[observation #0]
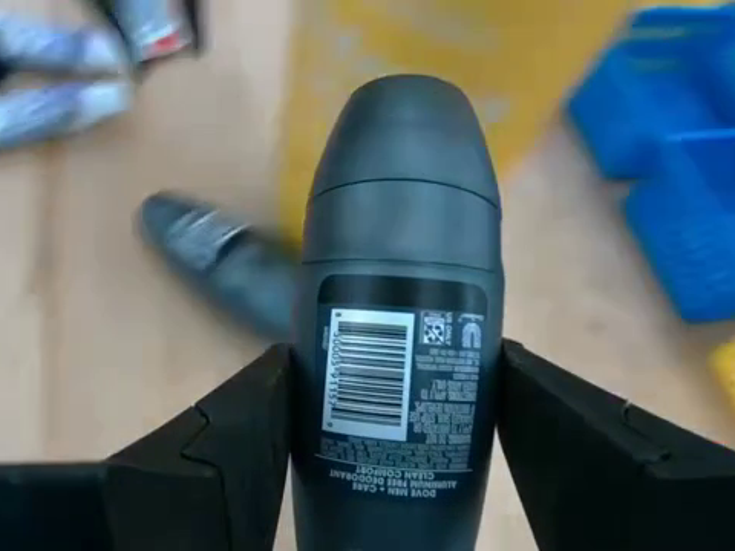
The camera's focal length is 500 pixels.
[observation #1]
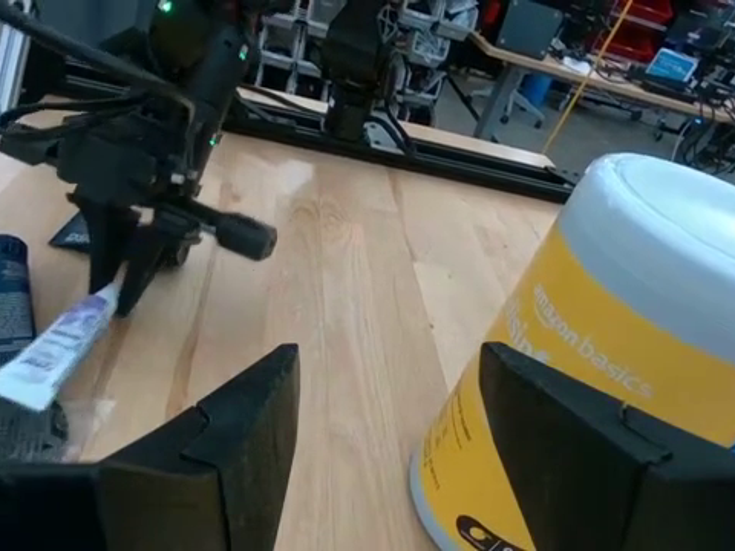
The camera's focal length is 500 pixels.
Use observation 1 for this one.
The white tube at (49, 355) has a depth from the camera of 27.7 cm.
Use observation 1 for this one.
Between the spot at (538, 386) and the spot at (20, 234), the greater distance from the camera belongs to the spot at (20, 234).
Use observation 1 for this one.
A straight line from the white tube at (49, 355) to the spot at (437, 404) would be 25.5 cm long.
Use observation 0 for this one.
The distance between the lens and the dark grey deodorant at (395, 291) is 8.6 cm.
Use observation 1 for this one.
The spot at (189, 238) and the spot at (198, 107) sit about 8.3 cm from each other.
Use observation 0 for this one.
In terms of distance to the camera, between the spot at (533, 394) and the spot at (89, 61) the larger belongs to the spot at (89, 61).
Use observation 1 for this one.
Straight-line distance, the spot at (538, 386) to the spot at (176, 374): 28.4 cm.
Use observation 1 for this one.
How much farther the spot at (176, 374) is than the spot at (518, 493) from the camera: 22.7 cm.
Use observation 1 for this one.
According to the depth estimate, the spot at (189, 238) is 32.3 cm from the camera.
